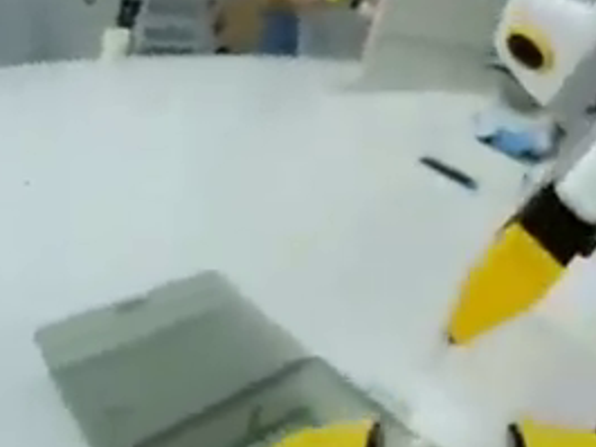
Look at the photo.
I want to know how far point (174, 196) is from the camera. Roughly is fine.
0.57m

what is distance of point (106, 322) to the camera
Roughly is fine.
0.33m

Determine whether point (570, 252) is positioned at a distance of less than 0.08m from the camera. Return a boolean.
false

